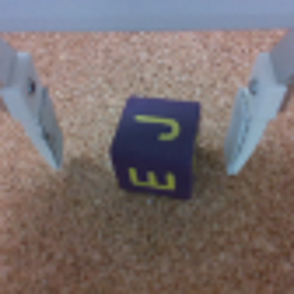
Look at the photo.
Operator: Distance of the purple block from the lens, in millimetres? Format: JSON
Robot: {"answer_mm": 153}
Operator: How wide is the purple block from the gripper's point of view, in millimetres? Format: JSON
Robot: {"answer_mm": 34}
